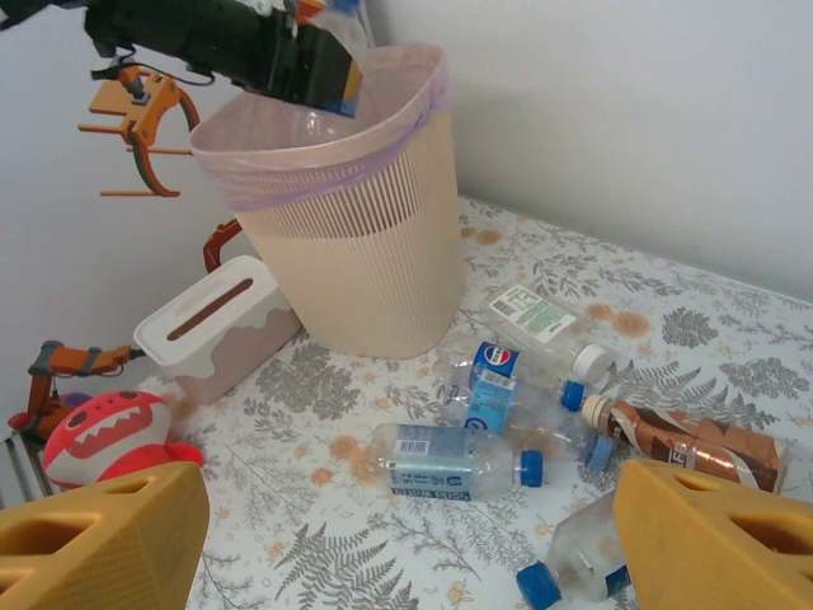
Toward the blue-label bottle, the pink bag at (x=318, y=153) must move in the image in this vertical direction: down.
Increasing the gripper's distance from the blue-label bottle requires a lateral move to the left.
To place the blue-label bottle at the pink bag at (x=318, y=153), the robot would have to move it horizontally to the left in the image.
